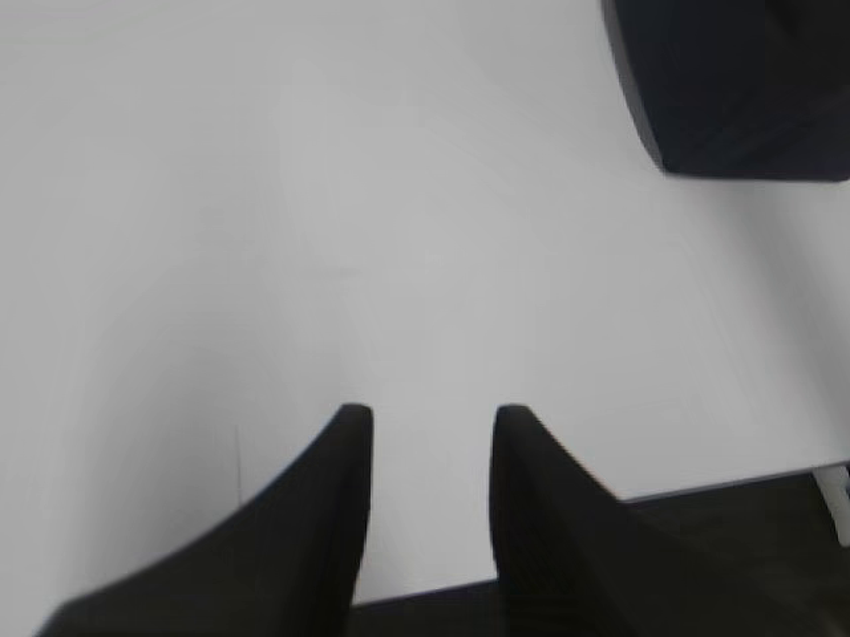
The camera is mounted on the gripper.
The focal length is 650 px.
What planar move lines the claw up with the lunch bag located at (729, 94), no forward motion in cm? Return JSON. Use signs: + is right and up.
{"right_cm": 17.4, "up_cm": 4.5}

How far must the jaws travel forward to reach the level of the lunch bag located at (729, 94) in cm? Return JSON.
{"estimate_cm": 30.2}

